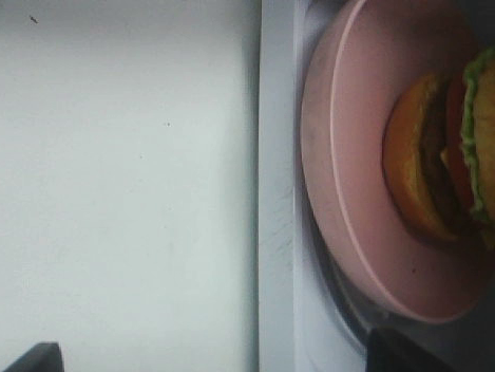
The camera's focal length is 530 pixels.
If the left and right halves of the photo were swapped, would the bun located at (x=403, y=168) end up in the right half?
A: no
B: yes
A
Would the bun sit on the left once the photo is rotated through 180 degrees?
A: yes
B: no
A
